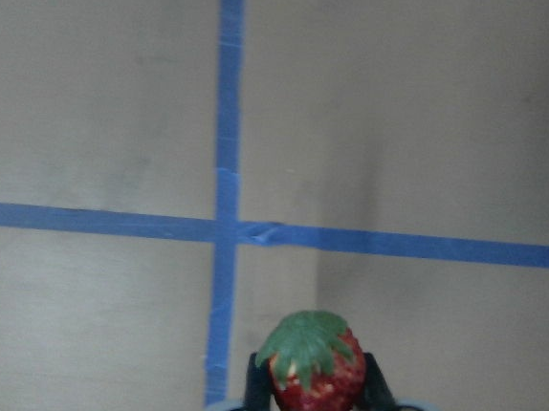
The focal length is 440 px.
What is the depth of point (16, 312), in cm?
19.4
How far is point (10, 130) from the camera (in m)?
0.183
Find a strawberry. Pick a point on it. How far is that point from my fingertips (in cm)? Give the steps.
Where the fingertips would meet: at (311, 381), depth ~ 16.0 cm
Strawberry: at (313, 354), depth ~ 12.3 cm
Ahead = object depth - fingertip depth = 12.3 - 16.0 = -3.7 cm
Right of the fingertips ~ -0.2 cm
Down from the fingertips ~ -2.1 cm
Total distance = sqrt(ahead**2 + right**2 + down**2) = sqrt((-3.7)**2 + (-0.2)**2 + (-2.1)**2) = 4.3 cm
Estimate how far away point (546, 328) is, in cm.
19.9
